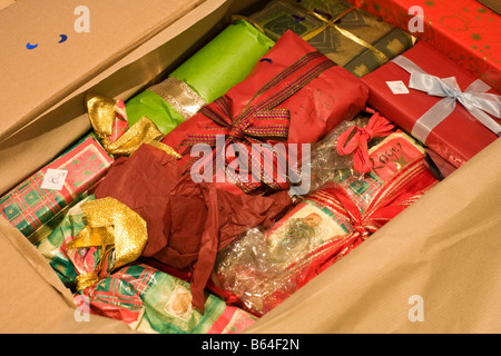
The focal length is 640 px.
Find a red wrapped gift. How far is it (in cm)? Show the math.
Position in the image: (272, 111)
Opposite edges: (180, 162), (347, 71)
Size in the image = √((347 − 180)² + (162 − 71)²) = 190 px
Physical size ≈ 20.2 cm
Depth = focal length × physical size / size in the image = 640 × 20.2 / 190 = 68.0 cm
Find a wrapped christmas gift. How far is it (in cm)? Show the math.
Position in the image: (323, 224)
Opposite edges: (225, 297), (423, 150)
Size in the image = √((423 − 225)² + (297 − 150)²) = 247 px
Physical size ≈ 24.5 cm
Depth = focal length × physical size / size in the image = 640 × 24.5 / 247 = 63.5 cm
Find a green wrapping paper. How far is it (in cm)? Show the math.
Position in the image: (202, 77)
Opposite edges: (130, 125), (262, 33)
Size in the image = √((262 − 130)² + (125 − 33)²) = 161 px
Physical size ≈ 18.1 cm
Depth = focal length × physical size / size in the image = 640 × 18.1 / 161 = 72.0 cm
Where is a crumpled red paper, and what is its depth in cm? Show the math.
Position in the image: (186, 213)
Opposite edges: (106, 177), (271, 224)
Size in the image = √((271 − 106)² + (224 − 177)²) = 172 px
Physical size ≈ 16.5 cm
Depth = focal length × physical size / size in the image = 640 × 16.5 / 172 = 61.4 cm
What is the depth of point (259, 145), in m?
0.650
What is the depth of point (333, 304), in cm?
51.1
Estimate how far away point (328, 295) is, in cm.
51.3
